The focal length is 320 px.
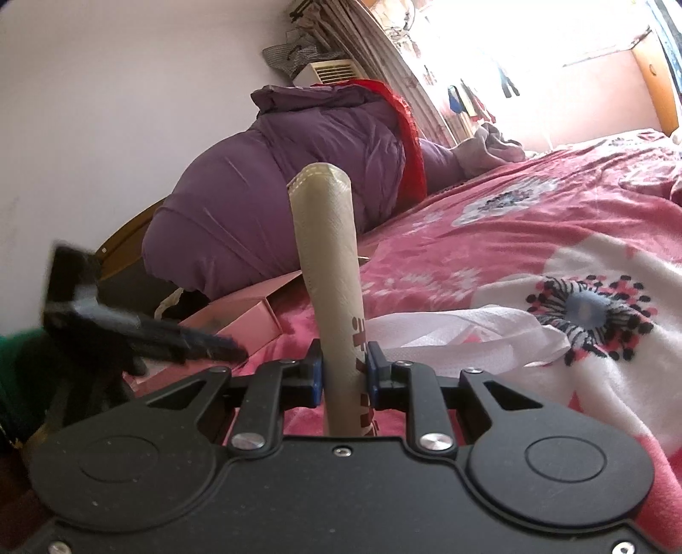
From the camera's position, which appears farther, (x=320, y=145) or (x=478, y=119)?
(x=478, y=119)

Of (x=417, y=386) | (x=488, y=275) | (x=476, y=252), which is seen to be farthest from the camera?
(x=476, y=252)

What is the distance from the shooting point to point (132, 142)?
159.1 cm

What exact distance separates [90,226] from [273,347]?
1.828 m

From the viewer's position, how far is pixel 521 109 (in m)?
2.480

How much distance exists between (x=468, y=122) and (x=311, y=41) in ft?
5.540

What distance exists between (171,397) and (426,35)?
10.857 ft

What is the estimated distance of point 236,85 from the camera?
2022mm

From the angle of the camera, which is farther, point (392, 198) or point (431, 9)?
point (431, 9)

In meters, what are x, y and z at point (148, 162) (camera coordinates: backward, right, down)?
(-1.673, -1.245, -0.724)

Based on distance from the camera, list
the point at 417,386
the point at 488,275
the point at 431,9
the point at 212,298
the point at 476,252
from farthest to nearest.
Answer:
the point at 431,9, the point at 212,298, the point at 476,252, the point at 488,275, the point at 417,386

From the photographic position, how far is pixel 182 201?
0.688 metres

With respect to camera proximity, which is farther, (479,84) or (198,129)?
(479,84)

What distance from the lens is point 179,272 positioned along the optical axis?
2.230 feet

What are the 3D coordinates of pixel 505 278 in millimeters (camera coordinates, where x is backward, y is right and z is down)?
(-286, 160, 3)

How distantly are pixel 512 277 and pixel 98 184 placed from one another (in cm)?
213.6

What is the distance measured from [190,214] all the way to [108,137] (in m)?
1.588

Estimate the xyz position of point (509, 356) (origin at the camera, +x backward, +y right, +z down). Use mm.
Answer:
(-174, 103, 50)

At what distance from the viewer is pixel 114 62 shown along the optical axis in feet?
4.638

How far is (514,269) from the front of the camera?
29.2 cm

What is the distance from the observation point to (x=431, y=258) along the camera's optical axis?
1.424 feet

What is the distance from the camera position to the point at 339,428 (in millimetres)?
115

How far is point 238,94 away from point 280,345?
230.5 centimetres
